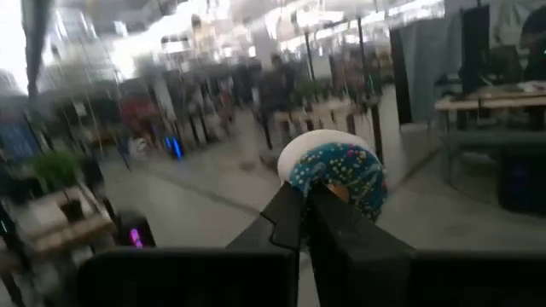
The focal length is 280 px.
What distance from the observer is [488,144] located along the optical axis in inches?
105.08

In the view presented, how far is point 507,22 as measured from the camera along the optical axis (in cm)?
285.2

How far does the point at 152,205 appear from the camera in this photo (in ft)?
13.215

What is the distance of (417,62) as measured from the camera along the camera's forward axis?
13.014 feet

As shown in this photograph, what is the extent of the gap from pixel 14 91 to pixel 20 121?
371 mm

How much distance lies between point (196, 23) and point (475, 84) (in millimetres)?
4153

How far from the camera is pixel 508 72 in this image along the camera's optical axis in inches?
110.51

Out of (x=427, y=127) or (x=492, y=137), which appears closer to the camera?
(x=492, y=137)

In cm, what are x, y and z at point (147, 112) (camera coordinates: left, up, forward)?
(218.7, 71.2, 482.2)

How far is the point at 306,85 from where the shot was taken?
174.68 inches

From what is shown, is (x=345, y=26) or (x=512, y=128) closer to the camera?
(x=512, y=128)

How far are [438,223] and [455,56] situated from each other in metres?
2.431

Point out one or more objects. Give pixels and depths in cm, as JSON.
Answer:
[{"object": "blue donut", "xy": [335, 174], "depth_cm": 9.8}]

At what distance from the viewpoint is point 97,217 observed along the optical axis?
1.626 metres

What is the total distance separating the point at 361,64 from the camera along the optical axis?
418.0 centimetres

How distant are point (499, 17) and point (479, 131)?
4.143ft

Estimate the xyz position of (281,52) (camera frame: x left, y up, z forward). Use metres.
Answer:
(-0.165, 1.610, 4.418)

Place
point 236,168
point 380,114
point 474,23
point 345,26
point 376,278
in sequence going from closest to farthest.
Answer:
point 376,278 < point 474,23 < point 345,26 < point 380,114 < point 236,168
